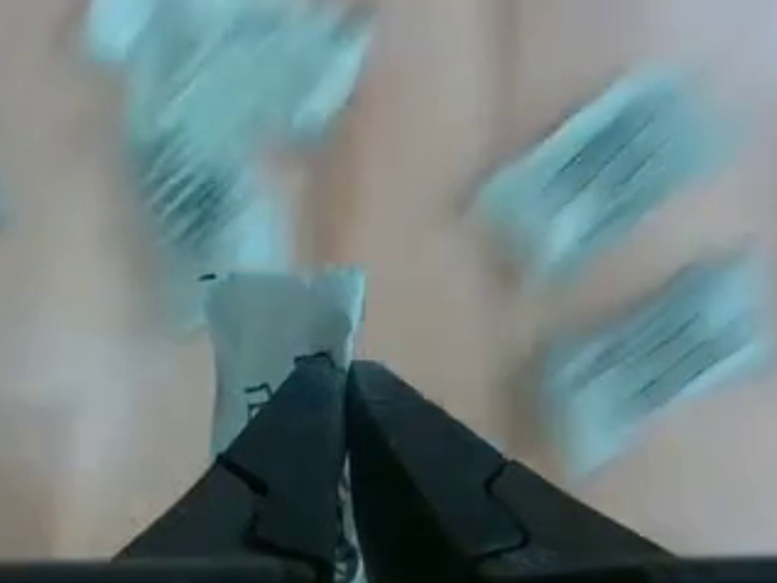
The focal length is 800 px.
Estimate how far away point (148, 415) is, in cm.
16.0
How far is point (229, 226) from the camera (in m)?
0.16
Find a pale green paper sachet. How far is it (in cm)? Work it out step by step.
Position in the image: (697, 336)
Endpoints: (632, 310), (684, 401)
Size in the image = √((684 - 632)² + (401 - 310)²) = 105 px
Real size ≈ 2.2 cm
Depth = focal length × real size / size in the image = 800 × 2.2 / 105 = 16.8 cm
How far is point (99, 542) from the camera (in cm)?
15.4
